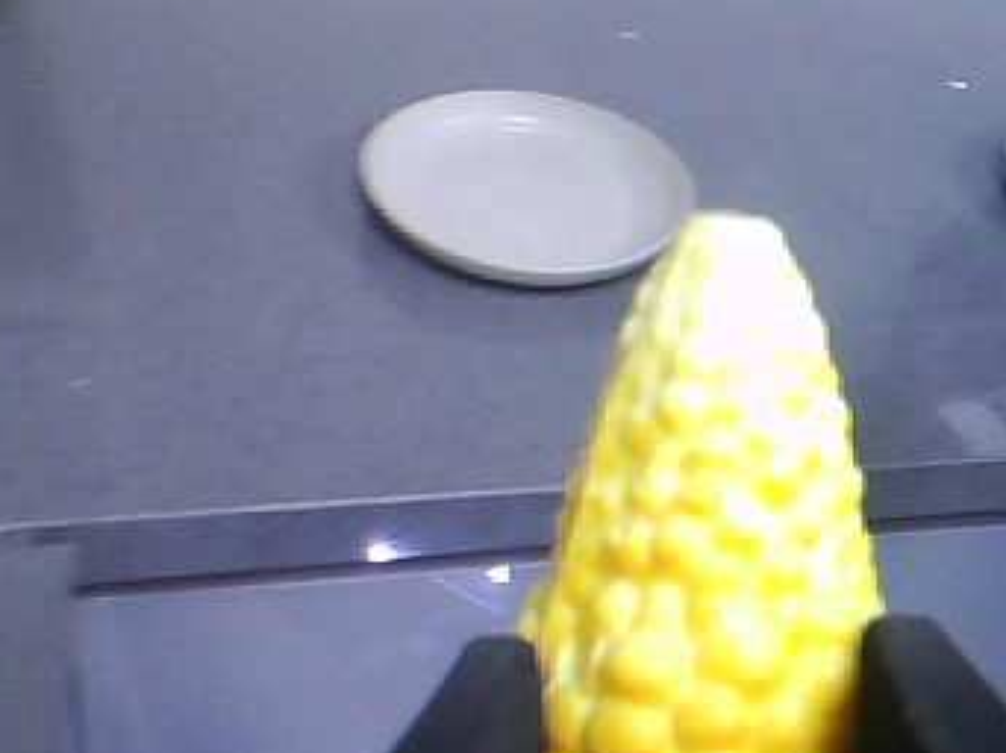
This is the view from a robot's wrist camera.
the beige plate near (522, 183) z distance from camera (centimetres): 85.9
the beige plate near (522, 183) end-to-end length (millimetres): 198
